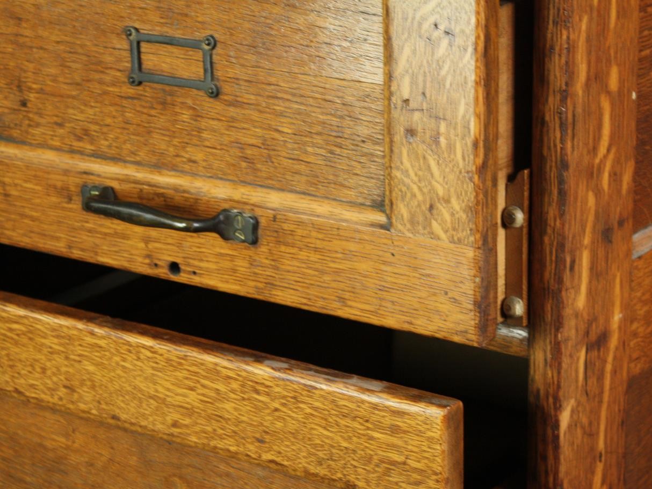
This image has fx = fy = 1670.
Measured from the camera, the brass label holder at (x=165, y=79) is 110 centimetres away.
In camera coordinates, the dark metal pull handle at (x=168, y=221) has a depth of 110 centimetres.
